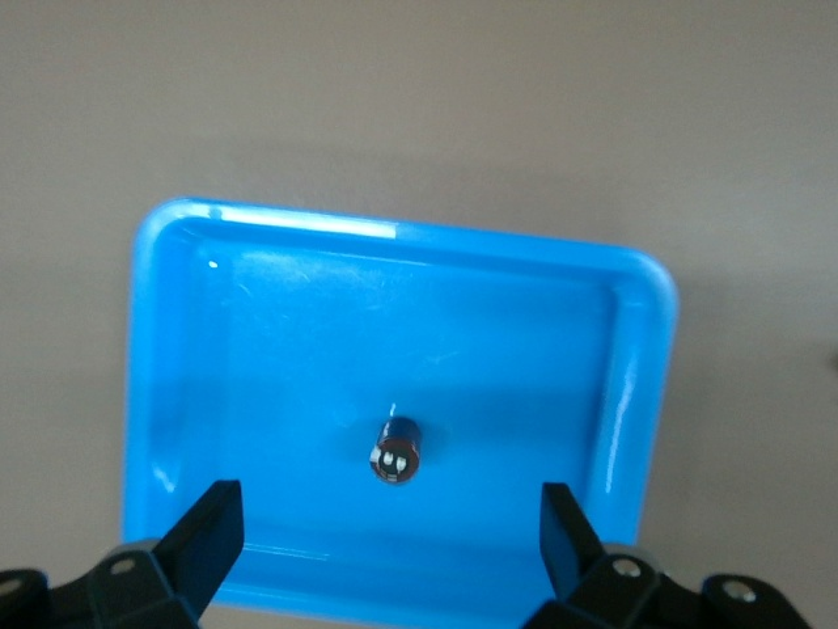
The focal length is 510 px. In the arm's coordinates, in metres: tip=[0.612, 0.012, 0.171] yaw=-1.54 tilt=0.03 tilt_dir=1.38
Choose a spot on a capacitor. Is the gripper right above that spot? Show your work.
Capacitor: at (394, 457)
Where the gripper would land: (416, 390)
Error right in the image ≈ -0.012 m
Error up in the image ≈ -0.032 m
Image right, in the arm's axes = (cos(yaw), sin(yaw)) = (cos(-1.54), sin(-1.54)) = (0.031, -1.000)
Image up, in the arm's axes = (-sin(yaw), cos(yaw)) = (1.000, 0.031)
Move = error right × image right + error up × image up = -0.012 × (0.031, -1.000) + (-0.032) × (1.000, 0.031) = (-0.032, 0.011) m
Target = tip + move = (0.612, 0.012) + (-0.032, 0.011) = (0.580, 0.023) m
Distance to move = √((-0.032)² + 0.011²) = 0.034 m
Lined up (within 0.02 m)? 0.034 ≥ 0.02, so no
